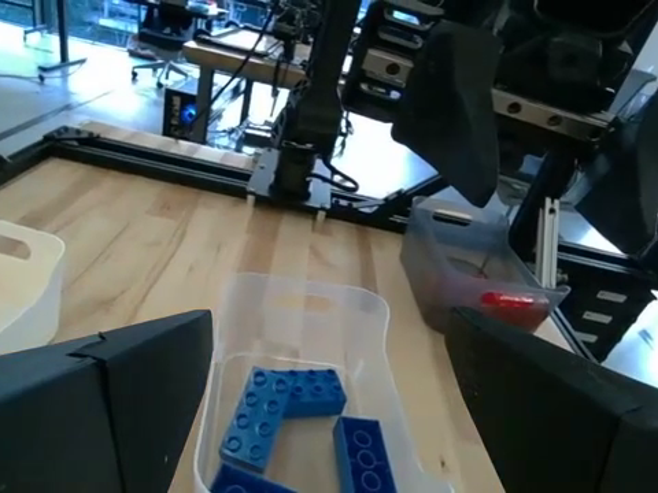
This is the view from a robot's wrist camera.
Query: distance from camera to point <294, 292>? Roughly is fine. Reply in plain English.
Result: 39 centimetres from the camera.
Query: distance from camera to point <239, 378>? Roughly is fine. Reply in plain English.
Result: 37 centimetres from the camera.
Query: distance from camera to point <26, 52>? Roughly is fine. Reply in plain English.
Result: 372 centimetres from the camera.
Query: distance from camera to point <103, 197>? Roughly is fine. Reply in plain English.
Result: 57 centimetres from the camera.
Query: distance from camera to point <494, 341>? Roughly is fine. Reply in plain English.
Result: 9 centimetres from the camera.
Query: distance from camera to point <21, 96>? Roughly is fine. Reply in plain English.
Result: 304 centimetres from the camera.
Query: Let me know the depth of point <113, 206>. Roughly is fine. Reply in plain English.
Result: Depth: 56 centimetres.
